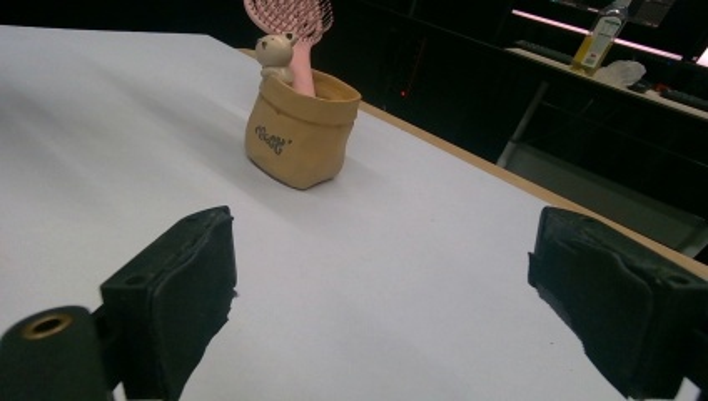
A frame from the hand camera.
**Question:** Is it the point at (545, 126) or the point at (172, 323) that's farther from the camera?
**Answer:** point at (545, 126)

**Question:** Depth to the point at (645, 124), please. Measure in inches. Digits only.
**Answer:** 58.4

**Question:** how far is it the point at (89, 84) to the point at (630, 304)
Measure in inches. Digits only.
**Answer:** 17.3

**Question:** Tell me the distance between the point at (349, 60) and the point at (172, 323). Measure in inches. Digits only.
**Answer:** 72.7

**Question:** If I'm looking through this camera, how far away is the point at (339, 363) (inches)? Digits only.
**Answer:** 6.9

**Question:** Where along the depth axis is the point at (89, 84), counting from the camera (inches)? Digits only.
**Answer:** 13.8

